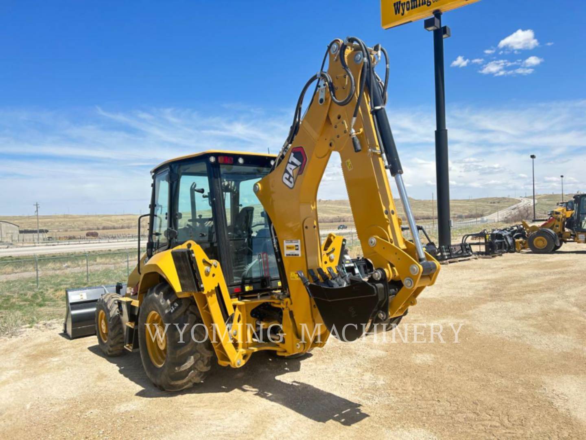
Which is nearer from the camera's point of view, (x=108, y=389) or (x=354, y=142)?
(x=354, y=142)

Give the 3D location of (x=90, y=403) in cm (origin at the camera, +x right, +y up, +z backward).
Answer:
(-226, -206, -516)

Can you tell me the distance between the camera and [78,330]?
26.5ft

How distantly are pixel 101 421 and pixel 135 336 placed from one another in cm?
173

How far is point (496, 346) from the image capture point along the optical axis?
6980mm

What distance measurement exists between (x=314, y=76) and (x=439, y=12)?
53.4ft

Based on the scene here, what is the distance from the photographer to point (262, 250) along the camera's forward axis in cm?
571

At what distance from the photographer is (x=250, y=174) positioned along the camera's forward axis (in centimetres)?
586

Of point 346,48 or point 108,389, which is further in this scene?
point 108,389

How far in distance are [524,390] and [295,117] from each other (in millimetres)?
4006

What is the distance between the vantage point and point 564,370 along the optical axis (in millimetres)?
5840

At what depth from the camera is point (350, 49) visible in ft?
15.1

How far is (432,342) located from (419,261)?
361 cm

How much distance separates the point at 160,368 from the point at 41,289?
10.9m

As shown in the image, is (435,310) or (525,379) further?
(435,310)

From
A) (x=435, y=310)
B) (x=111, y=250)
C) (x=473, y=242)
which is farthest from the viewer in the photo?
(x=111, y=250)

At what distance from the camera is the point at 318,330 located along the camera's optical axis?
4941mm

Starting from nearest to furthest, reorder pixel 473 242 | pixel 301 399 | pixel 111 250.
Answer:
pixel 301 399
pixel 473 242
pixel 111 250

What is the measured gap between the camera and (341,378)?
5.73 m

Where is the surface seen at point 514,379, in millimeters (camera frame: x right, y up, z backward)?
(2678, -1925, -5578)

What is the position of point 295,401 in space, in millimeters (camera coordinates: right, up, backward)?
(24, -1981, -5031)

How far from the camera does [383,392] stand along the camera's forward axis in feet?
17.3

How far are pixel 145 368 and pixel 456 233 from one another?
37.1 meters
